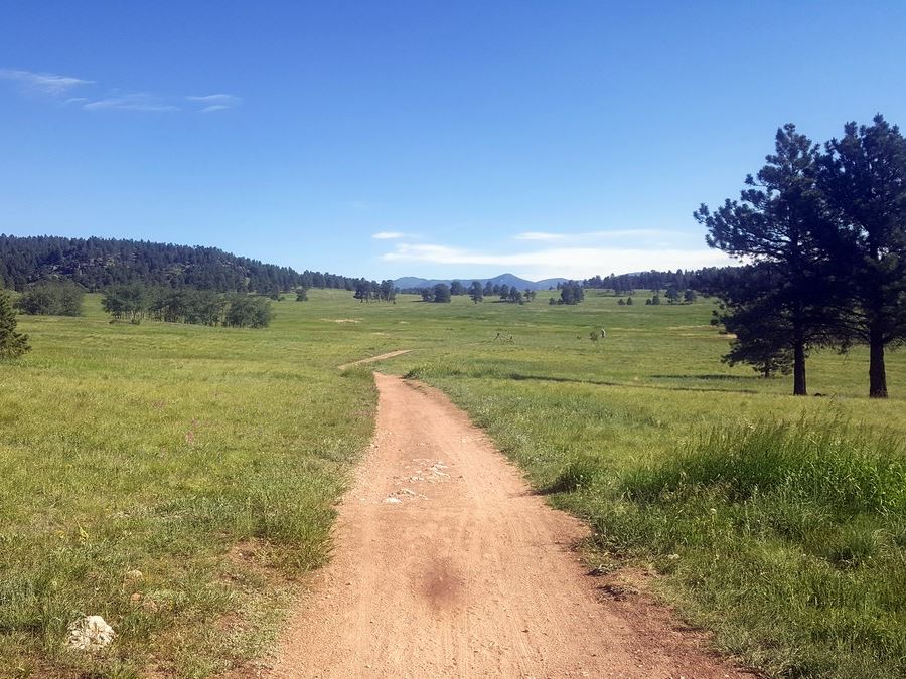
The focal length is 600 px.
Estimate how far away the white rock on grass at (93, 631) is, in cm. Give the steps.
Opposite edges: (66, 635), (115, 635)
Real size ≈ 35.7 cm
Size in pixels = 115 − 66 = 49 px
Distance = focal length × real size / size in pixels = 600 × 35.7 / 49 = 437.1 cm
